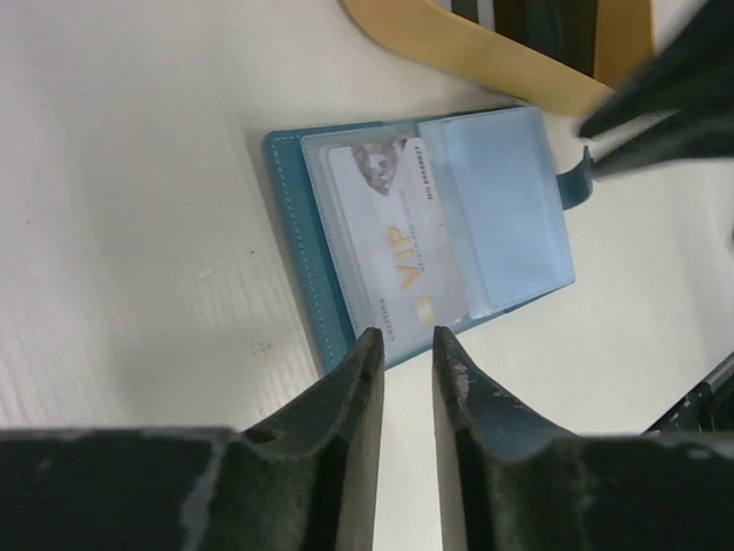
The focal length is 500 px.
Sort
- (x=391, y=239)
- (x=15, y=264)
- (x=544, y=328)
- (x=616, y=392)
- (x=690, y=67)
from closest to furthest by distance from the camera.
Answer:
1. (x=690, y=67)
2. (x=15, y=264)
3. (x=391, y=239)
4. (x=544, y=328)
5. (x=616, y=392)

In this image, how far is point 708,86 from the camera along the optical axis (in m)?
0.125

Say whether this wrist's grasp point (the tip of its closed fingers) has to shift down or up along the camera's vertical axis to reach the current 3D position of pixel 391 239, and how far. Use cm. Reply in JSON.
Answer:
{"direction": "up", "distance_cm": 3.4}

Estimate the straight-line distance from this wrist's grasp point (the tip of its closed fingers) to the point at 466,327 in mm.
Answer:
98

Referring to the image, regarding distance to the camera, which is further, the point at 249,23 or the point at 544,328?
the point at 544,328

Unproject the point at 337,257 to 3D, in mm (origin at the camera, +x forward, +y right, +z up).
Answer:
(199, -11, 7)

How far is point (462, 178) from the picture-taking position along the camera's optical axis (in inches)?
9.43

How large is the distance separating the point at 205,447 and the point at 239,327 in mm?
160

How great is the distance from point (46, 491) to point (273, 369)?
16.3cm

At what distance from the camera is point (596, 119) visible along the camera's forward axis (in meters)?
0.154

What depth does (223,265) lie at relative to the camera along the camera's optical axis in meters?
0.189

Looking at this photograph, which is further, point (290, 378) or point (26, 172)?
point (290, 378)

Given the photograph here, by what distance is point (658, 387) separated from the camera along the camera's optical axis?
1.055ft

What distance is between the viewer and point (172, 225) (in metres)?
0.181

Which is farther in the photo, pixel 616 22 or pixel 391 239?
pixel 616 22

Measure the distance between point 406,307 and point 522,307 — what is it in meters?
0.077

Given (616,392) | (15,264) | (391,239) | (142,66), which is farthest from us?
(616,392)

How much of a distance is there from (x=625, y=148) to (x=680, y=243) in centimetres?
25.5

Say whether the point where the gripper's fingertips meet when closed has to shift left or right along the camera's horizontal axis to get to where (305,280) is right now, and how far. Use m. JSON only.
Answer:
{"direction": "left", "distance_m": 0.036}

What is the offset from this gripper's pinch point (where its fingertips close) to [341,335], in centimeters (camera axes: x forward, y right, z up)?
(5.4, -2.2, -0.5)

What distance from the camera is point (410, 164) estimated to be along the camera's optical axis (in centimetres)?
22.2

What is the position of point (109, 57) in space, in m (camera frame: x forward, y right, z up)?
(0.176, -0.087, 0.074)

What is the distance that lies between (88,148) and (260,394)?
10.2 centimetres

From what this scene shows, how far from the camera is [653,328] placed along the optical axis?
0.323 m

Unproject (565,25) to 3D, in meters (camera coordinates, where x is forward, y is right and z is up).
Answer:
(0.265, 0.111, 0.139)

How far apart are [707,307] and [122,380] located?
1.295ft

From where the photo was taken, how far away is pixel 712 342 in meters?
0.363
